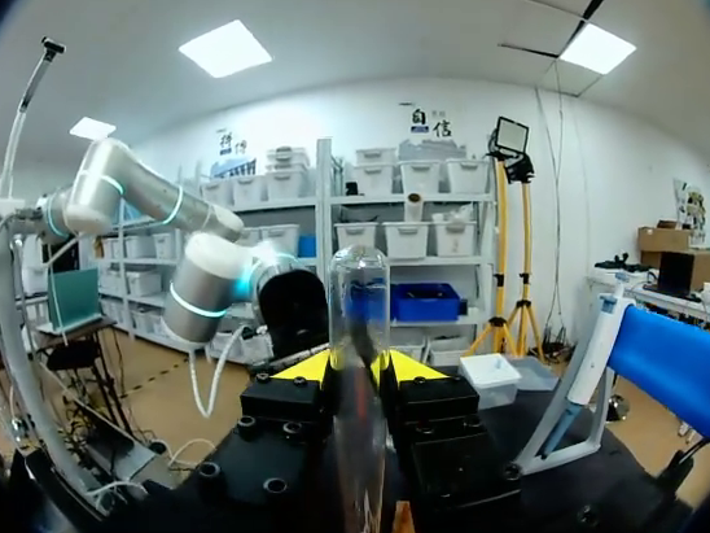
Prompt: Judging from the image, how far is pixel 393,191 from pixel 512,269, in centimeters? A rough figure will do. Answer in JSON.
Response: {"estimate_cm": 124}

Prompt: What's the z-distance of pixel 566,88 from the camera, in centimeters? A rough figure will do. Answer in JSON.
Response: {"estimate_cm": 169}

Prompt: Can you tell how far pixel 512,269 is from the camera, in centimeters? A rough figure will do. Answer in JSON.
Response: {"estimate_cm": 209}

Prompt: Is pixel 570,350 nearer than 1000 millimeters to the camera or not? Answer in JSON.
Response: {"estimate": false}

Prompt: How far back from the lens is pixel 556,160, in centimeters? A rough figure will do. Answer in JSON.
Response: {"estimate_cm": 192}

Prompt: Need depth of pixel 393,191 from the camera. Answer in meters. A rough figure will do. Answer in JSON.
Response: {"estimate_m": 1.89}

